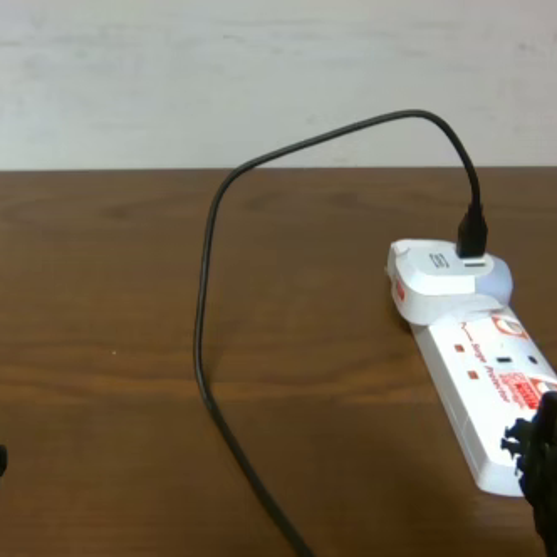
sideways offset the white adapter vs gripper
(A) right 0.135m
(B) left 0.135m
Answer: (A)
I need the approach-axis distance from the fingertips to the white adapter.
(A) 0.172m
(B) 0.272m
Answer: (A)
